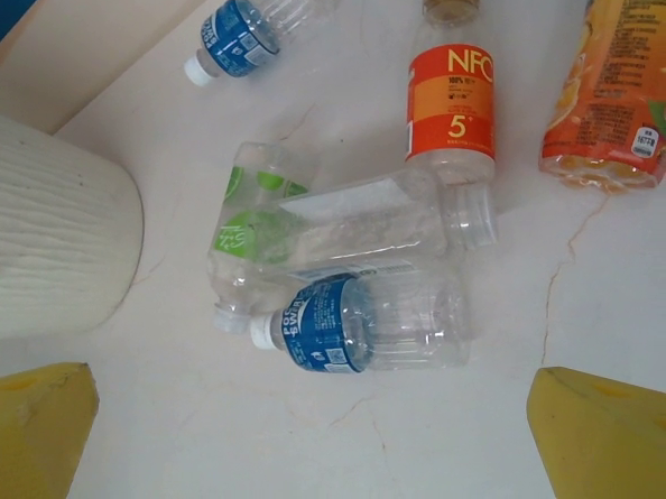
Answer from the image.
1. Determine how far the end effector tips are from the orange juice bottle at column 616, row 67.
0.248 metres
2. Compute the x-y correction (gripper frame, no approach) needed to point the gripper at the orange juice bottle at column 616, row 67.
right: 0.164 metres, up: 0.045 metres
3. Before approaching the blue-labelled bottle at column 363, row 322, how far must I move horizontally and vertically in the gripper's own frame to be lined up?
right: 0.036 metres, down: 0.116 metres
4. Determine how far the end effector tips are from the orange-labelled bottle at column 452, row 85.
0.245 metres
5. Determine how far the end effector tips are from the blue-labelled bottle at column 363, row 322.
0.207 metres
